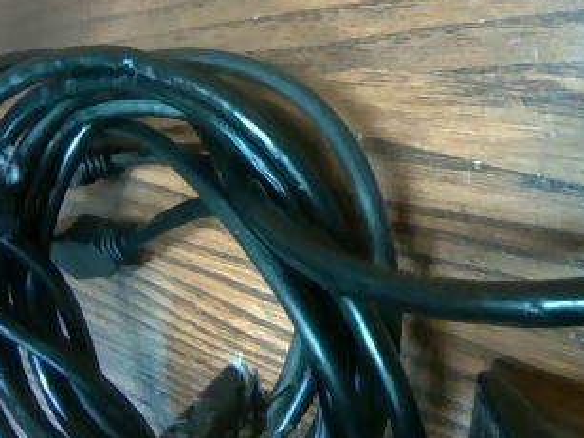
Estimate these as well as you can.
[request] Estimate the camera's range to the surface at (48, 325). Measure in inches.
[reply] About 6.1 inches.
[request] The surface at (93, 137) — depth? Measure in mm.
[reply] About 138 millimeters.
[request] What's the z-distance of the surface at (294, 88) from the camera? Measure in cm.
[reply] About 11.4 centimeters.
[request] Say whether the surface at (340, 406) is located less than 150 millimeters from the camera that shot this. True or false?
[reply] True.
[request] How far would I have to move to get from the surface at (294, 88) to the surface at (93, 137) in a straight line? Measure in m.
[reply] About 0.050 meters.
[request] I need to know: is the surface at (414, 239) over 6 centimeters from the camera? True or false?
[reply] True.
